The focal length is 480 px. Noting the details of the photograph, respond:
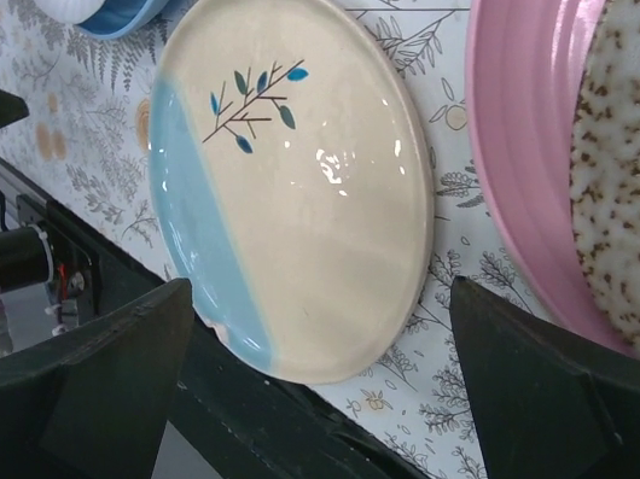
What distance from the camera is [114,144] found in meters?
0.372

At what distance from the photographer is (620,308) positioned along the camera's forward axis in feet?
0.419

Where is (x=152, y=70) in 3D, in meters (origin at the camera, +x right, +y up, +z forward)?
(-0.112, 0.113, 0.313)

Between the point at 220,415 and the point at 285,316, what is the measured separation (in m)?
0.139

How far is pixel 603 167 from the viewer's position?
12.8 cm

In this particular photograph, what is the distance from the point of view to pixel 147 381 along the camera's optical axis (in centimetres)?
11.3

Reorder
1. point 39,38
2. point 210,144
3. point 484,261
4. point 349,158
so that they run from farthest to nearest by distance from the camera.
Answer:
point 39,38 → point 210,144 → point 349,158 → point 484,261

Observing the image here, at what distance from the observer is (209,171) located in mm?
281

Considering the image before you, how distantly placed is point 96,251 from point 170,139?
20.8cm

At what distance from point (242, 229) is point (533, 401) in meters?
0.205

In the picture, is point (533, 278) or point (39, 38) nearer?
point (533, 278)

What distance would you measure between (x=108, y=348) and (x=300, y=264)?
160 mm

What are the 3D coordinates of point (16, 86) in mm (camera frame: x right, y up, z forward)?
(-319, 161, 493)

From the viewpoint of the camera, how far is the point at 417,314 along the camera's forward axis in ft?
0.702

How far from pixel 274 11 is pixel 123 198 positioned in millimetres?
226

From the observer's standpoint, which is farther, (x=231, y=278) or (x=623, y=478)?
(x=231, y=278)

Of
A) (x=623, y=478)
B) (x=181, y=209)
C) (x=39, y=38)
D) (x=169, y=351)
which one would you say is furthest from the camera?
(x=39, y=38)

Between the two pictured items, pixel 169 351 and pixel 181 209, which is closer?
pixel 169 351

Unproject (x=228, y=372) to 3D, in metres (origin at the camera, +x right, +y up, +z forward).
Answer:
(-0.065, -0.094, 0.338)

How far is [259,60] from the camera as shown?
0.232 meters

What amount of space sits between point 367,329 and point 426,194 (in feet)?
0.248

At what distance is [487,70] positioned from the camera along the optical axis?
135mm

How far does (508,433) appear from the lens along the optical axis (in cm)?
10.3
